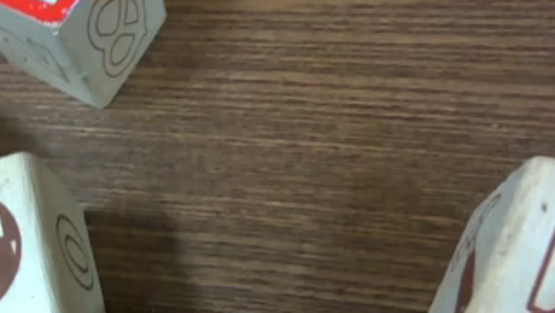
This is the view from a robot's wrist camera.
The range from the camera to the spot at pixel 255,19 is 0.14 metres.
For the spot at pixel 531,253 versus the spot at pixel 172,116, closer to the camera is the spot at pixel 531,253.
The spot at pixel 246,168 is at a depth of 0.12 metres.
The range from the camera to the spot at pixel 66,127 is 0.13 metres.
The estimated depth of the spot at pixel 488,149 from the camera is 0.12 metres.
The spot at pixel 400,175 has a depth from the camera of 0.12 metres.
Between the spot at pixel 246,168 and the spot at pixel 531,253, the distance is 0.06 metres.
